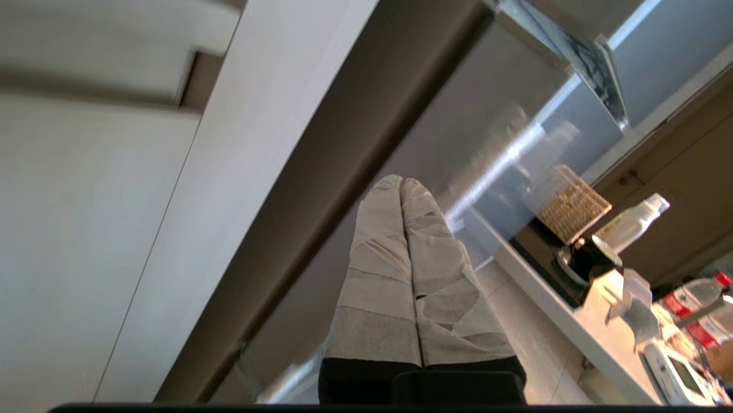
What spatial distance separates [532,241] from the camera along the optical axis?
0.92 m

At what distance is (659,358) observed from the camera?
77.3 cm

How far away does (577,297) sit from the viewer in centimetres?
80.3

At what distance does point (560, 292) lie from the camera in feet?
2.63

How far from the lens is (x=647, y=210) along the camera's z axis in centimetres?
97.6

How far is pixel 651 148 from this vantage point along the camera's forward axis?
2008 millimetres
